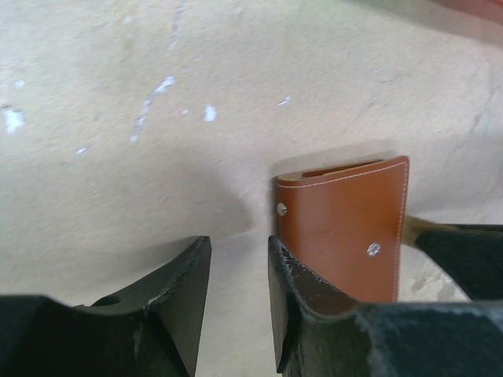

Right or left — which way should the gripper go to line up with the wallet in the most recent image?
Right.
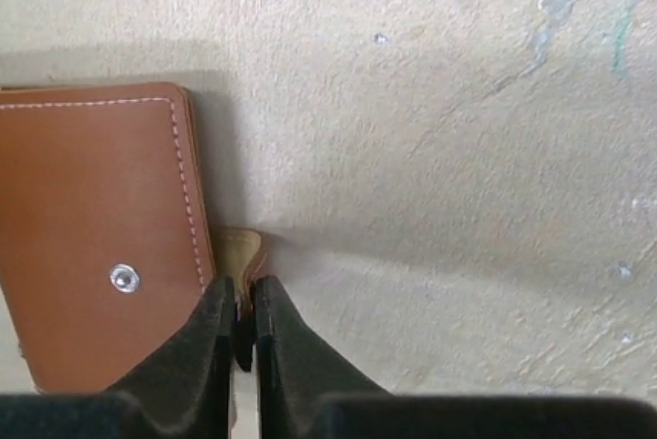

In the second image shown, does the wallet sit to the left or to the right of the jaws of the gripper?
Left.
